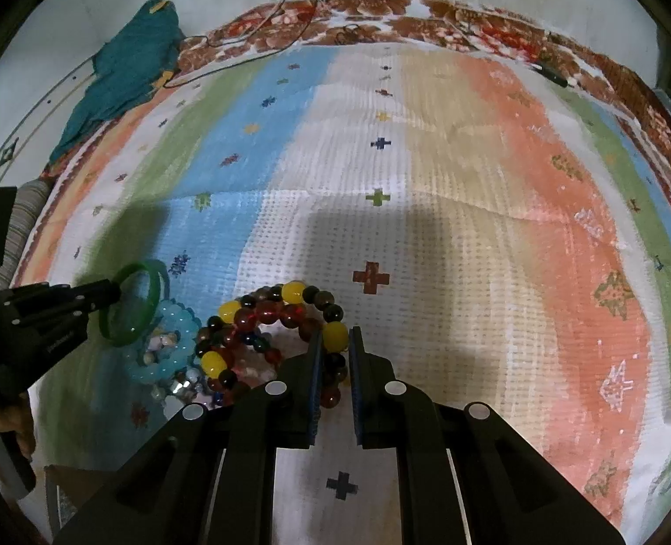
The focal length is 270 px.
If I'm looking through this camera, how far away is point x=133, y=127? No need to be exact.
Roughly 0.34 m

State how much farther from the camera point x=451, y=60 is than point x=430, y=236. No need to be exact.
Roughly 0.15 m

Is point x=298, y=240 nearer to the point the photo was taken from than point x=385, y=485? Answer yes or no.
No

